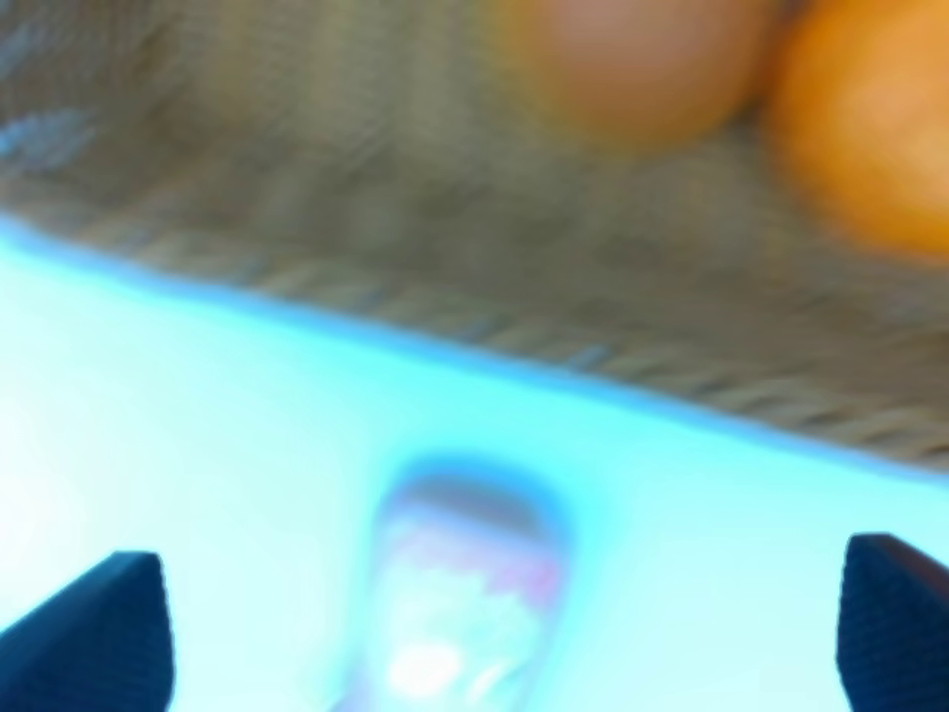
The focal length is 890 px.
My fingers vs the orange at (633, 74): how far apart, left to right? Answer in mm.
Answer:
36 mm right.
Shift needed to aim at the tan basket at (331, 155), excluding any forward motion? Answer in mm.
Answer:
42 mm left and 33 mm up.
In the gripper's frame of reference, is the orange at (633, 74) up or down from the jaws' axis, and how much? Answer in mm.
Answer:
55 mm up.
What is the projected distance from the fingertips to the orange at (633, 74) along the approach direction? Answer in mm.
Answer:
133 mm.
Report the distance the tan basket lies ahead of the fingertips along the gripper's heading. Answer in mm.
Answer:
149 mm.
